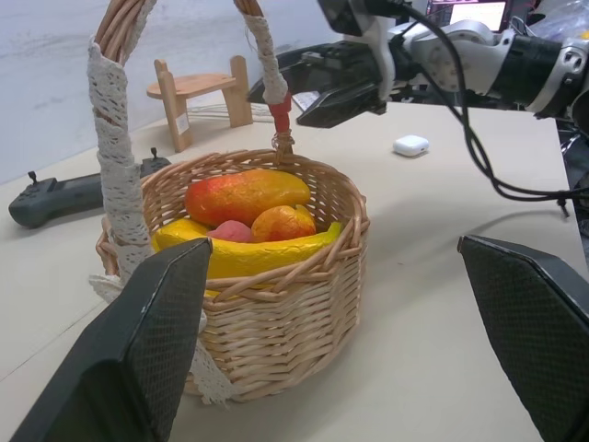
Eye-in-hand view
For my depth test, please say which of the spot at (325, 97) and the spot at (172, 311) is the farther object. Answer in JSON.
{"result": "spot at (325, 97)"}
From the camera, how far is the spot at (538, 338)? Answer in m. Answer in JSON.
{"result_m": 0.070}
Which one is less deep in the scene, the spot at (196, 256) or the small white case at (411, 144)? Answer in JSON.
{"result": "spot at (196, 256)"}
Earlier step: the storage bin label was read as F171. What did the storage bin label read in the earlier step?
The storage bin label read F171.
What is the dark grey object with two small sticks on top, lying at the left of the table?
A handheld remote controller
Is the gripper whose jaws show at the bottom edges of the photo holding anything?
No, its jaws are open and nothing is held between them.
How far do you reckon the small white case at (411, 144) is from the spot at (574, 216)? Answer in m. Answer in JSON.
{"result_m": 0.240}
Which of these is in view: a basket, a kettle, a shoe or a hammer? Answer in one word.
Basket
